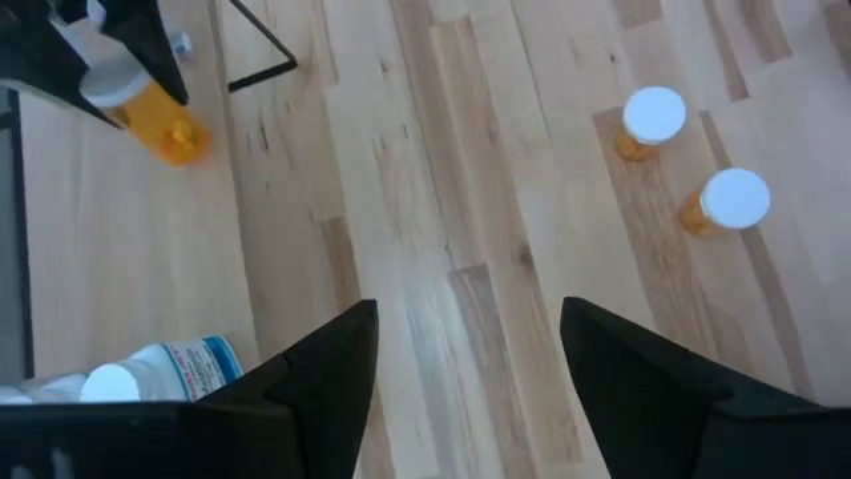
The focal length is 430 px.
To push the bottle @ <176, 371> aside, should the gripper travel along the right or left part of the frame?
Left.

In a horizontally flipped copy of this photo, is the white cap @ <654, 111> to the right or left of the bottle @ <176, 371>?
Left.

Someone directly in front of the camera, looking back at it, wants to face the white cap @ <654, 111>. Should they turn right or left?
Left.

